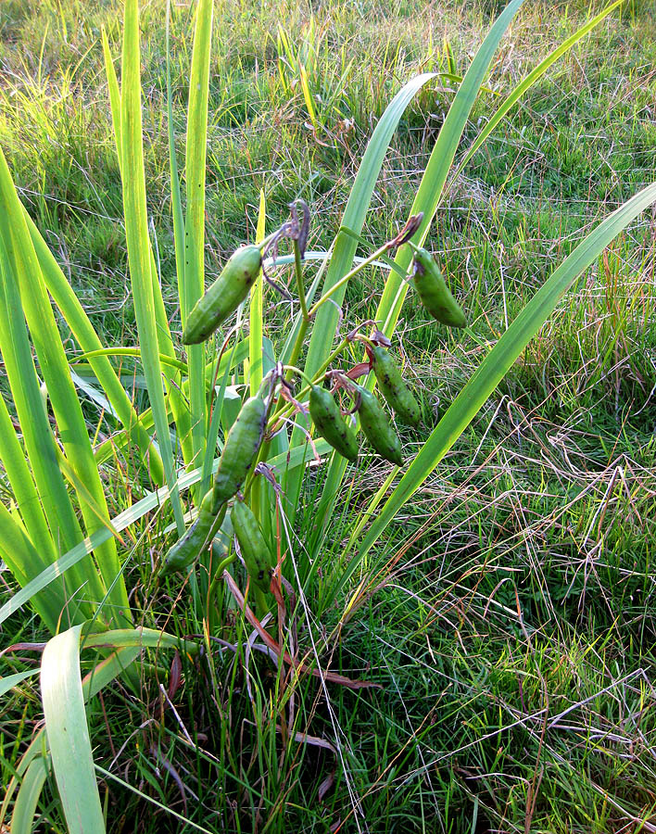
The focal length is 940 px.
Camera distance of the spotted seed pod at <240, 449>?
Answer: 45.9 centimetres.
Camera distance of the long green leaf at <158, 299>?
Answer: 64.4 centimetres.
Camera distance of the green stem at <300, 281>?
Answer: 46.4 centimetres.
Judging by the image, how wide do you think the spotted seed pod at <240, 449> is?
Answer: 1.6 centimetres.
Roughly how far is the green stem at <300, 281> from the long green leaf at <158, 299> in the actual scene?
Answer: 20.7 centimetres.
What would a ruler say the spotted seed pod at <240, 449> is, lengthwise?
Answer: 5.8 centimetres.
